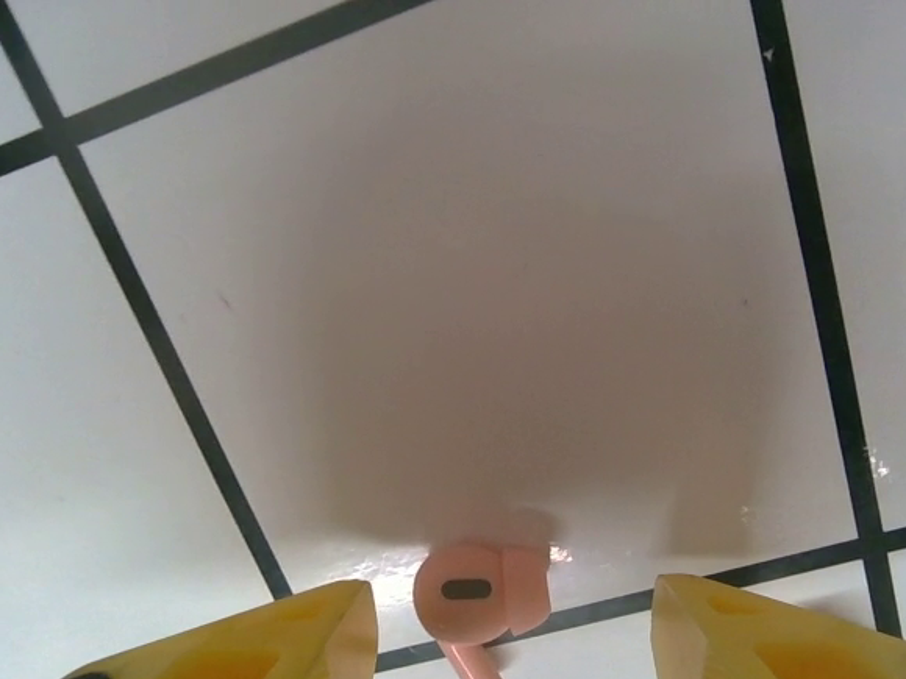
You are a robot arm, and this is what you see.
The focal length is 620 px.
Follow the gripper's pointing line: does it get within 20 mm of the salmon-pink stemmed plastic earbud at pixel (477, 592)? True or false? true
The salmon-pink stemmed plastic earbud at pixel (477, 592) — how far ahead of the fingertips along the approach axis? The salmon-pink stemmed plastic earbud at pixel (477, 592): 0.5 cm.
